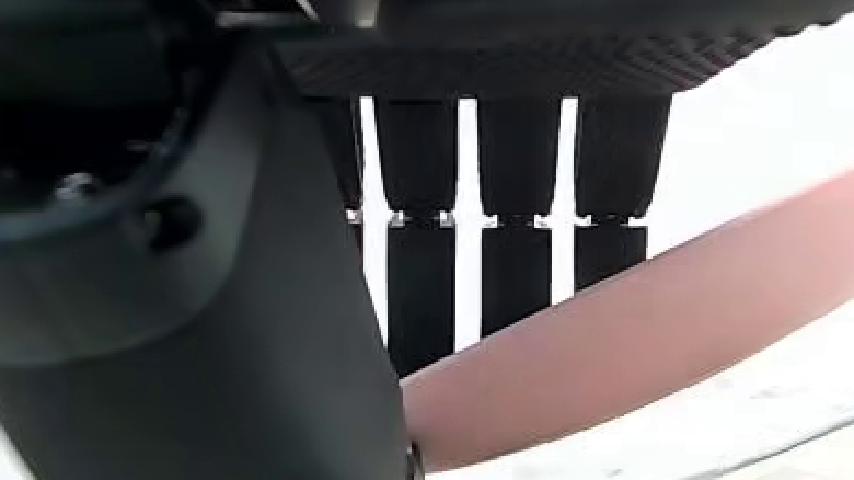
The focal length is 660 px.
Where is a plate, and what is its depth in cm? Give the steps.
Location: (697, 303)
Endpoints: (664, 252), (719, 369)
Span in pixels = sqrt((719 - 664)**2 + (369 - 252)**2) = 129 px
Actual span ~ 1.9 cm
Depth = focal length * actual span / span in pixels = 660 * 1.9 / 129 = 9.7 cm
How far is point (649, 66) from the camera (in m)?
0.071
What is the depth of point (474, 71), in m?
0.079
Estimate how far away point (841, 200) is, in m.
0.092
